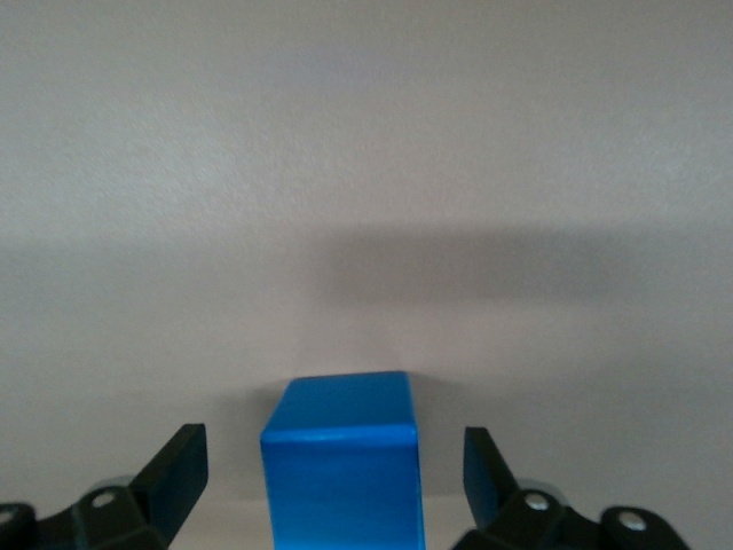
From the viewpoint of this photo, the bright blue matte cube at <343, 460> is 0.14 metres away.
